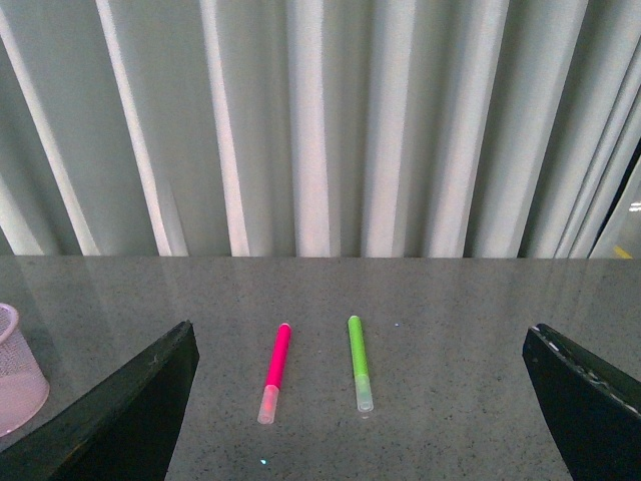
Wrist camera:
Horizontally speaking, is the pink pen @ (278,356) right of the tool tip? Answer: No.
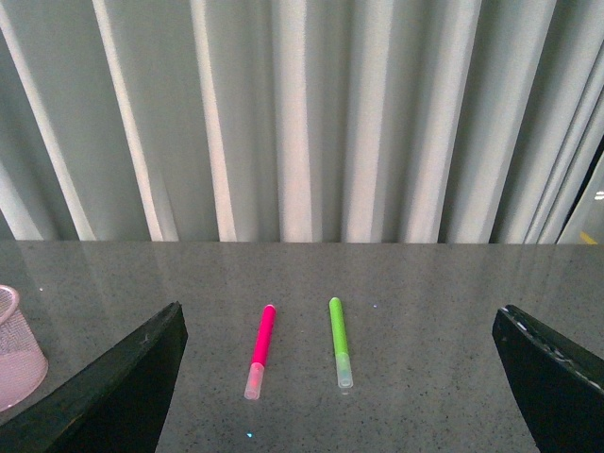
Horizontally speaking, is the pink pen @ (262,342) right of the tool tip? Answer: No.
